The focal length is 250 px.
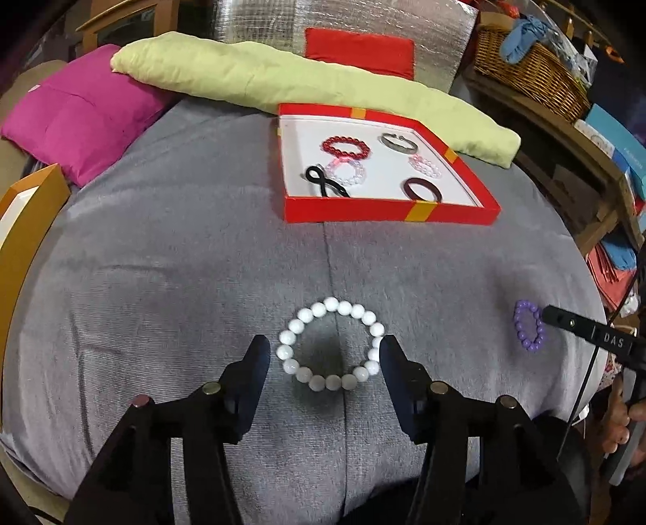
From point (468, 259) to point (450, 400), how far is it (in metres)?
0.198

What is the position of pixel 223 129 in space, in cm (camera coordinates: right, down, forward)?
(-14.9, -22.1, 30.3)

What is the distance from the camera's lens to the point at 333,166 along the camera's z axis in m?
0.272

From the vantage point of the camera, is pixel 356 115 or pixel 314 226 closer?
pixel 314 226

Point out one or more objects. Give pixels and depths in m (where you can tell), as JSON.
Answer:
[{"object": "red cushion", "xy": [359, 51]}, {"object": "long green cushion", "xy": [282, 80], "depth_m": 0.297}, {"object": "red tray", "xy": [387, 209], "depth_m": 0.222}, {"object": "wicker basket", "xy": [533, 64]}, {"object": "white bead bracelet", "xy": [329, 345]}, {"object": "pink cushion", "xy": [76, 116]}]

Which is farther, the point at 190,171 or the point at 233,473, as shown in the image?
the point at 190,171

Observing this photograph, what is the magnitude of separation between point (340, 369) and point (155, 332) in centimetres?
12.8

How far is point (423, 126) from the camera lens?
0.372 metres

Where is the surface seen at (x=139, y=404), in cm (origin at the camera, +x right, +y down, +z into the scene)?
(-6.4, 4.5, 6.0)

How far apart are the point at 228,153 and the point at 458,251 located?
0.956 ft

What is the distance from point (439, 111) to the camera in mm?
400

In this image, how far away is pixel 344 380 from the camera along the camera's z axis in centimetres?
14.5

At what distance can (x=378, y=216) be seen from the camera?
8.97 inches

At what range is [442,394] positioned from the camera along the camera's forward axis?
6.9 cm

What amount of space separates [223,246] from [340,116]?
33.1cm

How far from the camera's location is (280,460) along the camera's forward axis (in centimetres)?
11.5

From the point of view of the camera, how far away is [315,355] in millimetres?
151

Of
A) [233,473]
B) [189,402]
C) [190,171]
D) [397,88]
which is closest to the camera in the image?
[189,402]
